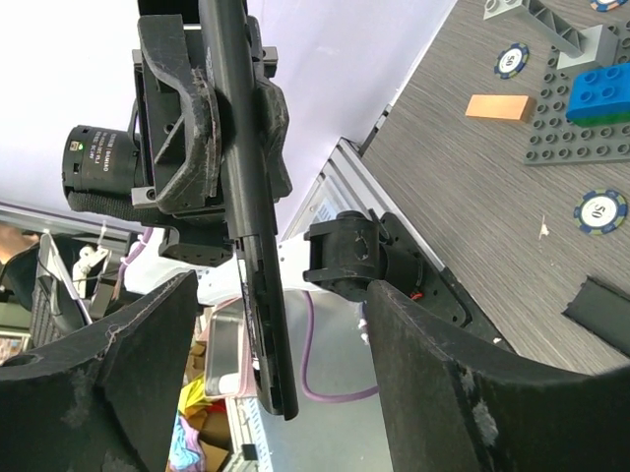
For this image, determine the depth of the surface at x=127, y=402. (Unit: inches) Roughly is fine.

3

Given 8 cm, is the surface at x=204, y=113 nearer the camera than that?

No

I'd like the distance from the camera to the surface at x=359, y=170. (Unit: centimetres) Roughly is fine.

69

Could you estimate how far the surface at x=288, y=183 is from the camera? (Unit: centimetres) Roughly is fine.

19

